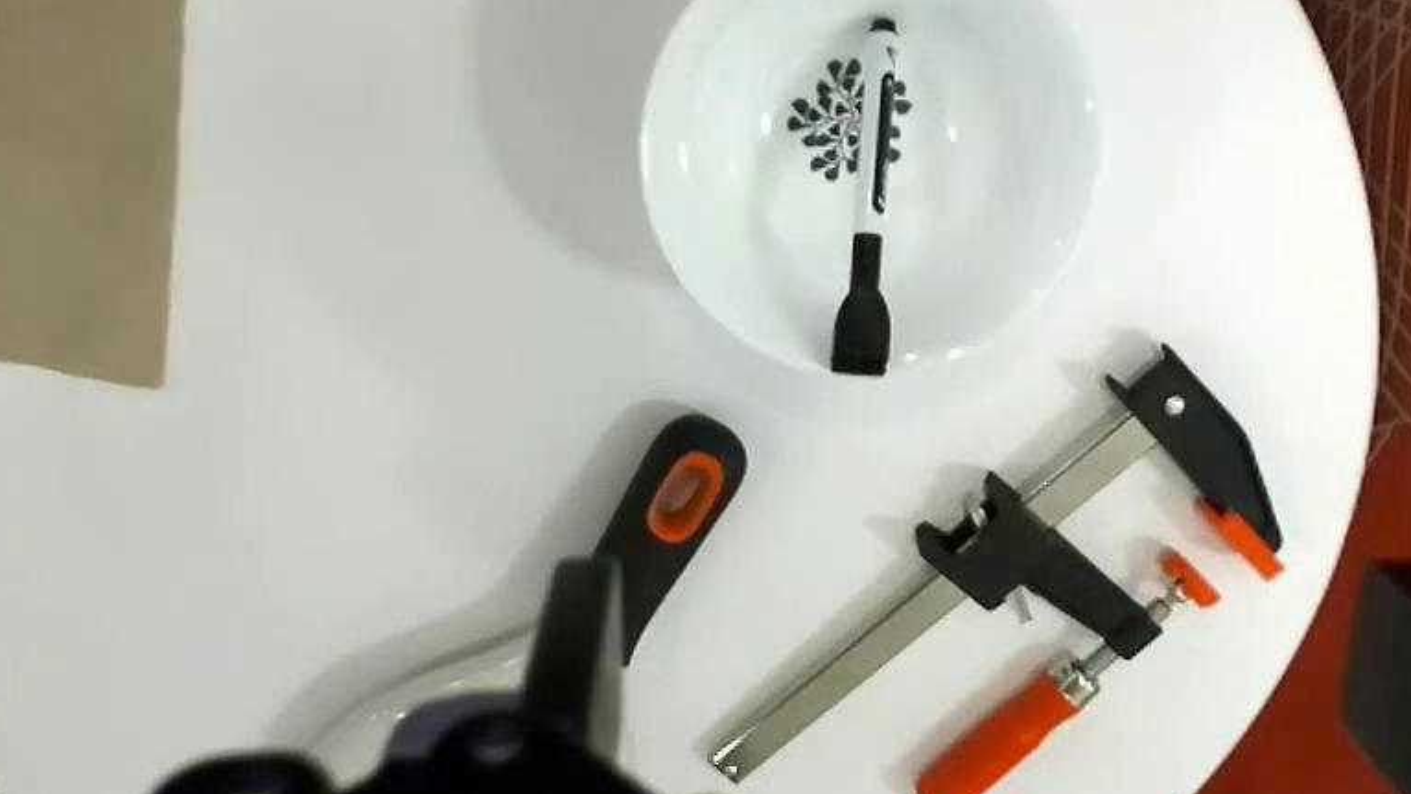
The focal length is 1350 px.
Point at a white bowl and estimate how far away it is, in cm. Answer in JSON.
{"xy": [1012, 192], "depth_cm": 48.2}
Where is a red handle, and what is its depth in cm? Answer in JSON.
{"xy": [1002, 748], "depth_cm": 58.0}
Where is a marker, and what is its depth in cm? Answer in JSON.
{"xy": [874, 157], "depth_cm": 47.7}
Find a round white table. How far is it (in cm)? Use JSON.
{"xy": [367, 341], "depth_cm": 50.0}
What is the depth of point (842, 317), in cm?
46.3
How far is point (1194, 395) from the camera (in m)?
0.525
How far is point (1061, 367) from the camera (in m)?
0.528
